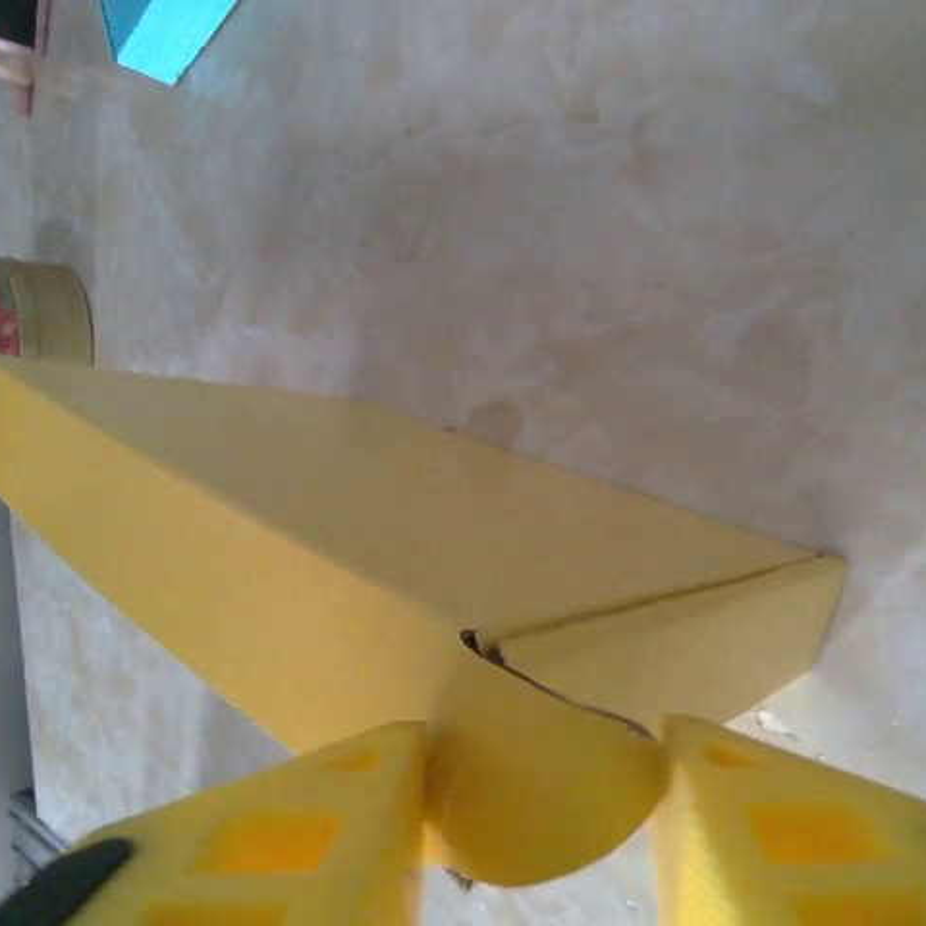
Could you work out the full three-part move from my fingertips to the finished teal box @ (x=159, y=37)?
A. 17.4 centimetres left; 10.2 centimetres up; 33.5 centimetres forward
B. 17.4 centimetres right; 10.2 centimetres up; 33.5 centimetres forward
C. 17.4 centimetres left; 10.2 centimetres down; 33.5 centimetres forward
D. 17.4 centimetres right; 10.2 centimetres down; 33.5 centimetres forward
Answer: A
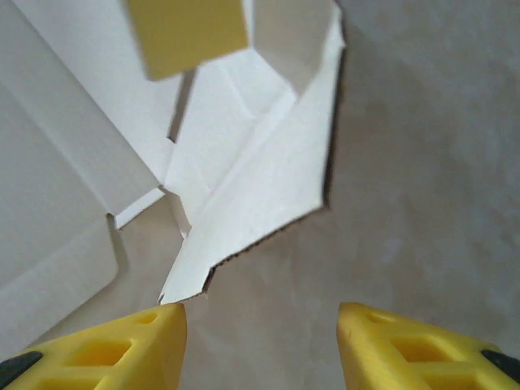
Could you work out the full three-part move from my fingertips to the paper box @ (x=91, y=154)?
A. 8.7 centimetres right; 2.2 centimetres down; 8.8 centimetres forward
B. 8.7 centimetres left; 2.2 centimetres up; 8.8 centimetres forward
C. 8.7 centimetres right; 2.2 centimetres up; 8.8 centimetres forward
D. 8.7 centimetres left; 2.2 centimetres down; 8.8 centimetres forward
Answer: B
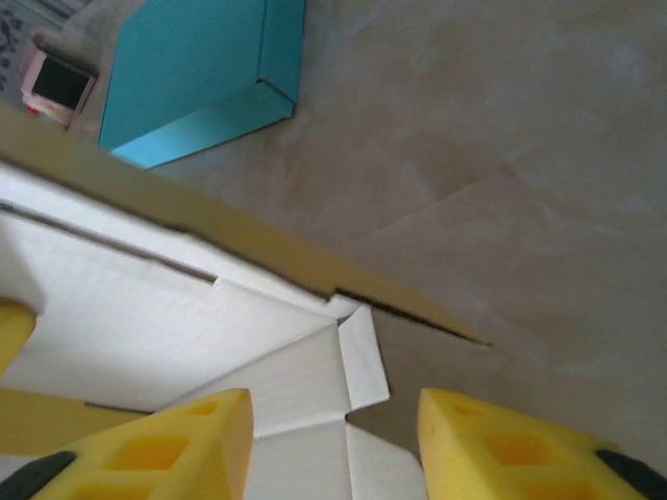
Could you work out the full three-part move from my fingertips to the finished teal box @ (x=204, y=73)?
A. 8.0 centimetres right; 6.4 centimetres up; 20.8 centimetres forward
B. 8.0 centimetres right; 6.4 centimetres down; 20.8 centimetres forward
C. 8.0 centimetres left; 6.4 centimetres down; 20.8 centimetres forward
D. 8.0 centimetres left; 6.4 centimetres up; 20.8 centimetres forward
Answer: D
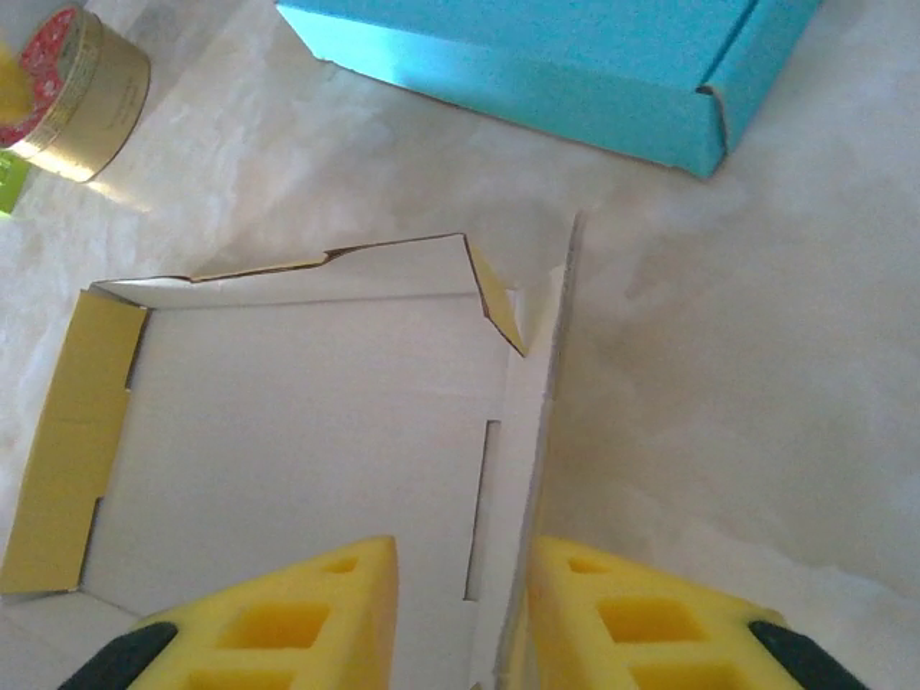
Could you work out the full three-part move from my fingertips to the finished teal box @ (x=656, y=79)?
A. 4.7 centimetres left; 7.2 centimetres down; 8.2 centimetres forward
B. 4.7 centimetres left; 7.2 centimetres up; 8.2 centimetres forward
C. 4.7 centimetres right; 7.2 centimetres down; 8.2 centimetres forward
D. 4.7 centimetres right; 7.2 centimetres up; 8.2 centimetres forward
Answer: D
